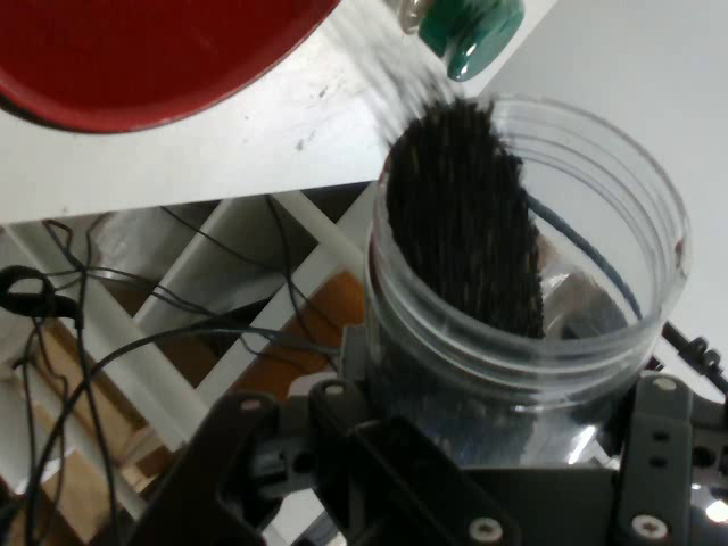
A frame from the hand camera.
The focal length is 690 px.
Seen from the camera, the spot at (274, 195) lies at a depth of 119.1 centimetres.
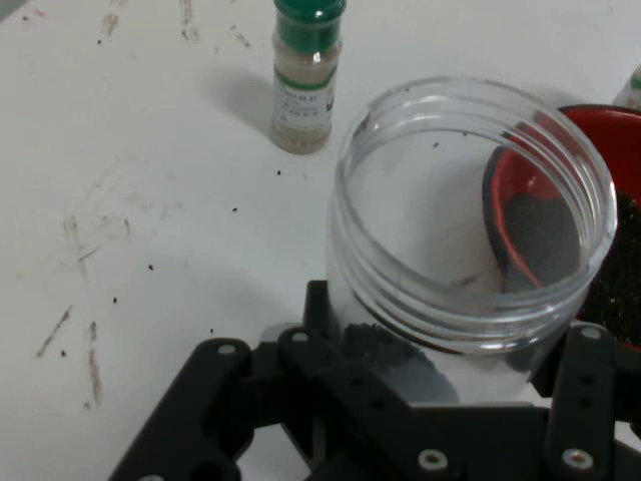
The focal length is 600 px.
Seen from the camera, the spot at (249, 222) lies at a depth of 35.3 centimetres.
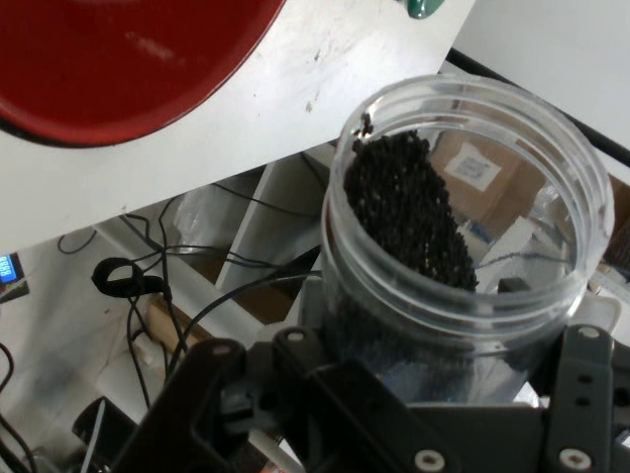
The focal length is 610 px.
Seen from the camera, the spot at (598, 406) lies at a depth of 10.9 centimetres.
